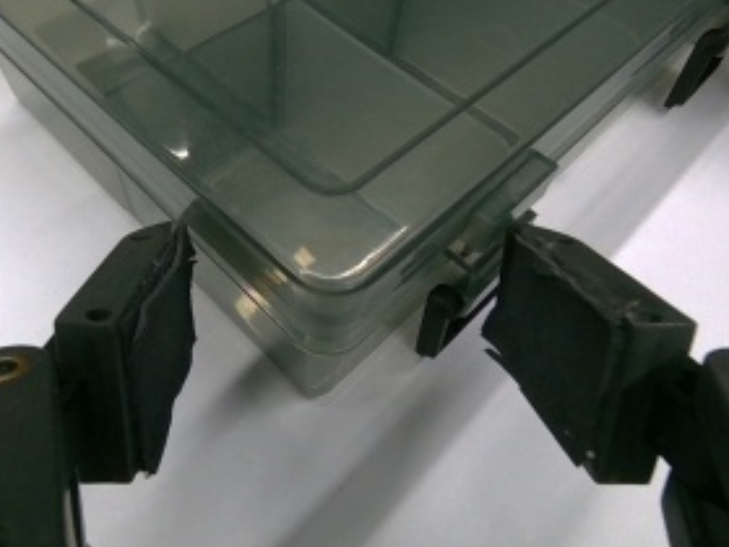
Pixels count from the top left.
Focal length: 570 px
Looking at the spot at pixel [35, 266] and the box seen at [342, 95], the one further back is the spot at pixel [35, 266].
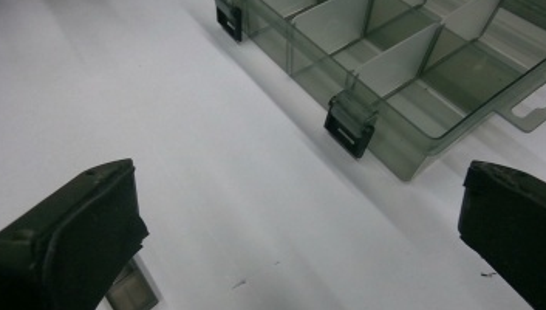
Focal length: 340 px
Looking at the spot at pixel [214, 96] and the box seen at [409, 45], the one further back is the spot at pixel [214, 96].
